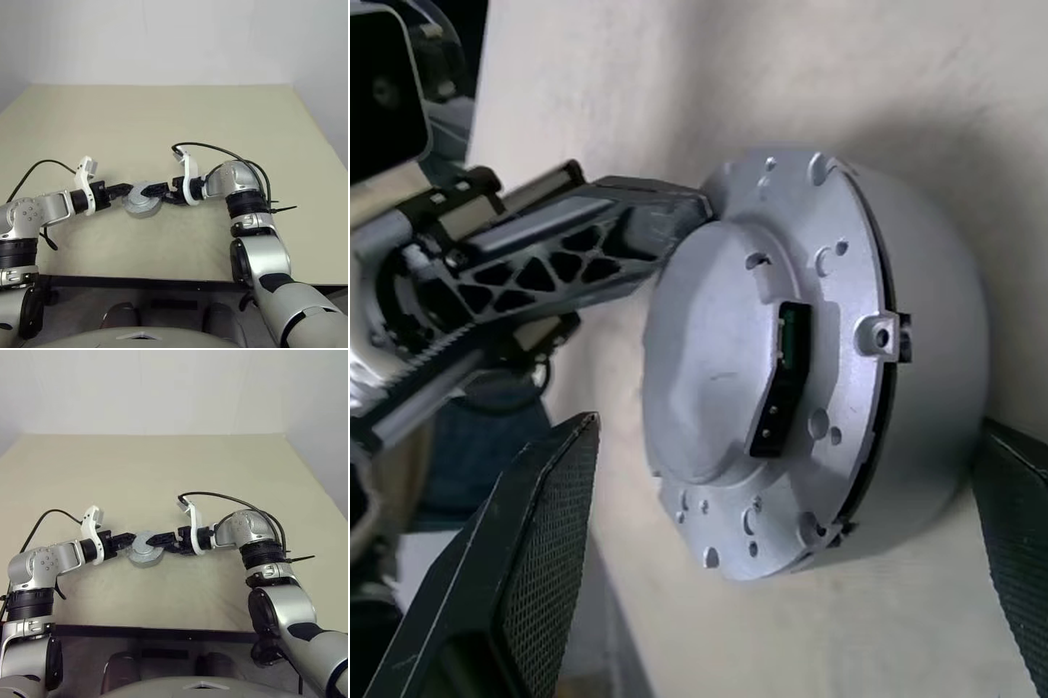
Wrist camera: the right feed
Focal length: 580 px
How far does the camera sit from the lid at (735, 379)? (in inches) Close to 4.0 in.
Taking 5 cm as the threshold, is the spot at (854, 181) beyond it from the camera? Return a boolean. True
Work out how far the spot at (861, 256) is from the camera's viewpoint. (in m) 0.085 m, roughly.
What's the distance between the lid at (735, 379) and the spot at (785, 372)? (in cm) About 1.2 cm.
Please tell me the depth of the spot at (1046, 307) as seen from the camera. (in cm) I'd estimate 9.1 cm.
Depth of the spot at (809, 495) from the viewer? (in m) 0.090 m from the camera.
